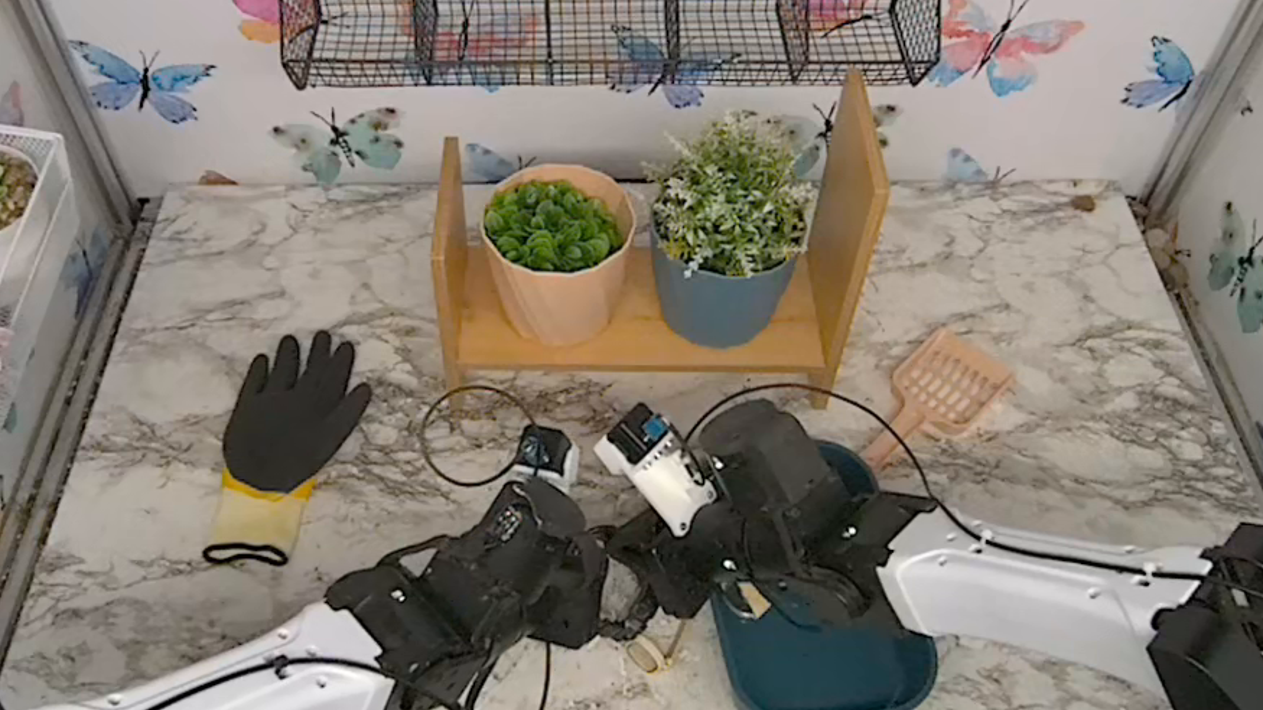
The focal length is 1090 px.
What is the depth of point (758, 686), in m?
0.884
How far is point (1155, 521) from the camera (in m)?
0.985
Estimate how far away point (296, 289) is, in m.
1.154
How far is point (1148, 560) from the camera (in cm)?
52.6
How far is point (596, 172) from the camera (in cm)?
97.5
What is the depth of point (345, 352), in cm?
108.8
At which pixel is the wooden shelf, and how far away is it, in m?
(861, 155), 0.856 m
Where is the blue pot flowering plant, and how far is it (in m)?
(729, 207), 0.902 m
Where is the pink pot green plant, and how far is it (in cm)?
(557, 240), 93.0 cm
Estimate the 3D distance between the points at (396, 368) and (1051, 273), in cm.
70.2
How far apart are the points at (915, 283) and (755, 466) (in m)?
0.534
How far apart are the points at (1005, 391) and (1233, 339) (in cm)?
29.0
